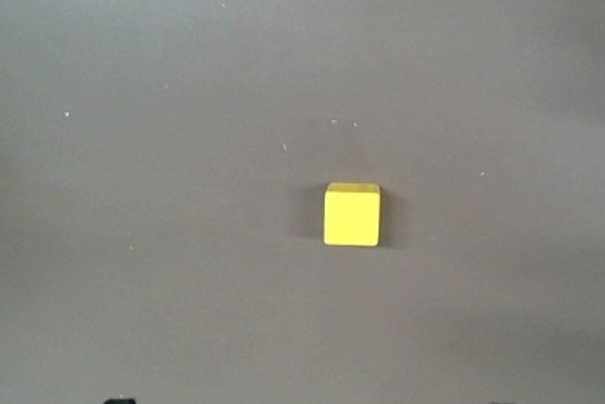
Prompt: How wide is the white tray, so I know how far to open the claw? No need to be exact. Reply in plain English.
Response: This image doesn't seem to have a white tray in it.

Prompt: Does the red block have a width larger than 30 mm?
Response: I can't find the red block in this picture.

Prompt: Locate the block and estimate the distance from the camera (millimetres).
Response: <351, 216>, 543 mm

